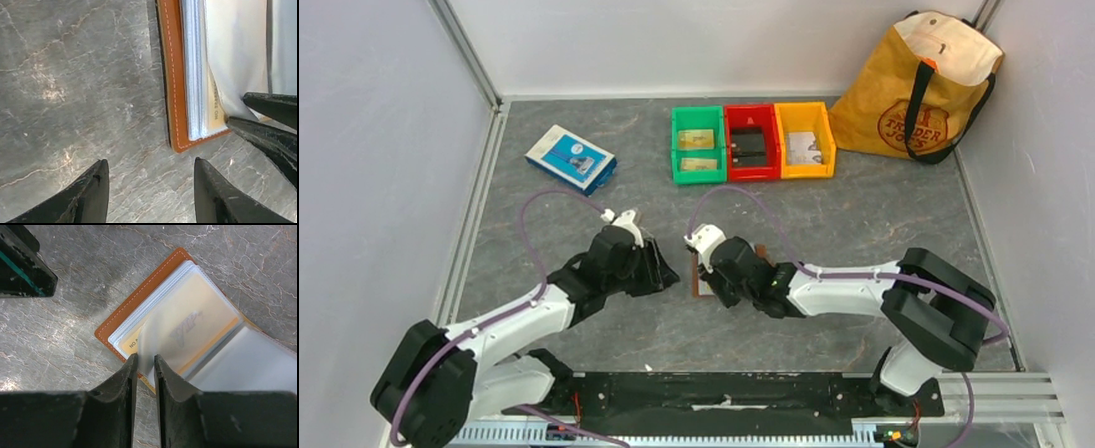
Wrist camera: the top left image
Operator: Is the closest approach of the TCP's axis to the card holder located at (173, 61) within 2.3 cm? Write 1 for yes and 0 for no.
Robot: 1
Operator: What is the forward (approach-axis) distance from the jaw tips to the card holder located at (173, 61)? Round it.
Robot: Around 7 cm to go.
